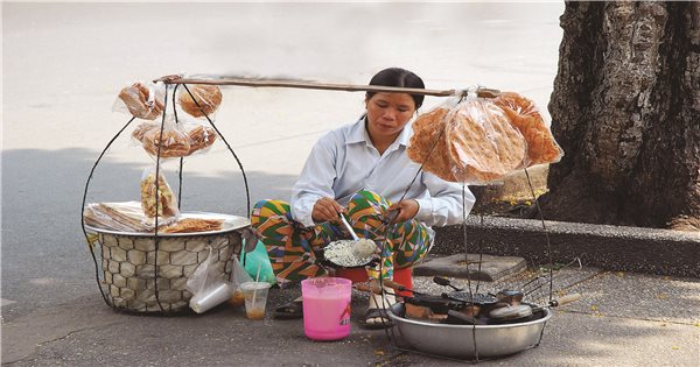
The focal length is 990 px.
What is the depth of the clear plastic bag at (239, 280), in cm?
427.0
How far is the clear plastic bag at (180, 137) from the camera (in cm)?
429.7
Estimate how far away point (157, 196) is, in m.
4.254
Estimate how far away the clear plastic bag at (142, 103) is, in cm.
425.8
